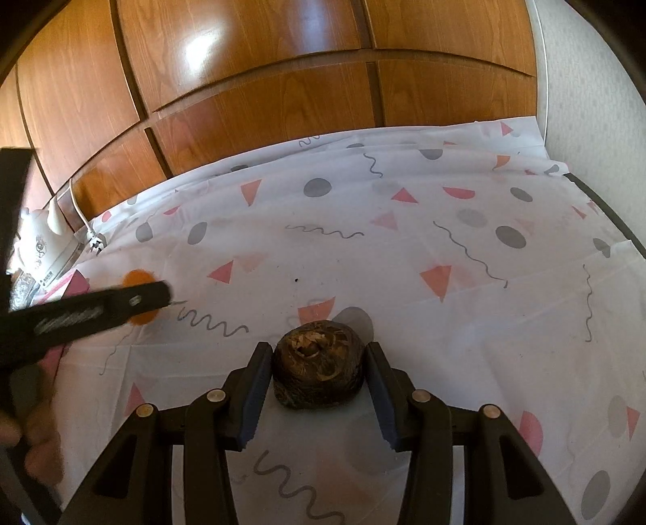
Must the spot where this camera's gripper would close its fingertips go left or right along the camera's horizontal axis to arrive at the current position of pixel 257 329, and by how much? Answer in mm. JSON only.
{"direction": "left", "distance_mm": 37}

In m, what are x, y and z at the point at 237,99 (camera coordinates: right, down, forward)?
(-0.123, -0.278, 0.290)

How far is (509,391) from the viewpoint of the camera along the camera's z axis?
0.086m

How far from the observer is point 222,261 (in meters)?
0.201

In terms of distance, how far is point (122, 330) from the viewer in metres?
0.165

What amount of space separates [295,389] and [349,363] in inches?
1.03

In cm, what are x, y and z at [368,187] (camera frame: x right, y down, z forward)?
(5.0, -9.3, 23.2)

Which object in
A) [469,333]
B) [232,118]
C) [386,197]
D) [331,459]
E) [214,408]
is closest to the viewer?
[214,408]

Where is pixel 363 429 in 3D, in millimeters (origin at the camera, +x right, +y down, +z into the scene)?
(20, 65, 95)

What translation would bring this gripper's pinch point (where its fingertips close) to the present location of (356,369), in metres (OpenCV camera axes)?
(0.016, 0.001, -0.027)

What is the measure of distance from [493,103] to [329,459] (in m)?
0.538

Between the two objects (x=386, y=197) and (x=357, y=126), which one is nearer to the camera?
(x=386, y=197)

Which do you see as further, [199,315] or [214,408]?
[199,315]

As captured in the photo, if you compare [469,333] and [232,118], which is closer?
[469,333]

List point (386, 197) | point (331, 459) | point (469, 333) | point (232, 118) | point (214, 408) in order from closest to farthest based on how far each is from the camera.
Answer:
point (214, 408) → point (331, 459) → point (469, 333) → point (386, 197) → point (232, 118)

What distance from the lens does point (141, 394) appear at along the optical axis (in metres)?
0.121

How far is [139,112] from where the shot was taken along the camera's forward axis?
0.267 m

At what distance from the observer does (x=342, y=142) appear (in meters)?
0.323

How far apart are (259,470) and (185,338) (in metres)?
0.102

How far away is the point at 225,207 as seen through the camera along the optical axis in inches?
9.81

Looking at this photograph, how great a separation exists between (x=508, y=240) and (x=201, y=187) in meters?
0.387

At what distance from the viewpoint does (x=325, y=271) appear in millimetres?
168

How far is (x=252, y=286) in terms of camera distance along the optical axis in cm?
17.3

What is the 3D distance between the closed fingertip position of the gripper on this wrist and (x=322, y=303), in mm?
31

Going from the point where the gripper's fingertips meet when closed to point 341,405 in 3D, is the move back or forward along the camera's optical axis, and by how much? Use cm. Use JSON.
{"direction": "back", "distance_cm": 2.4}

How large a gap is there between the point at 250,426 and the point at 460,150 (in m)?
0.309

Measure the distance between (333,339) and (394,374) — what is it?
3.1 centimetres
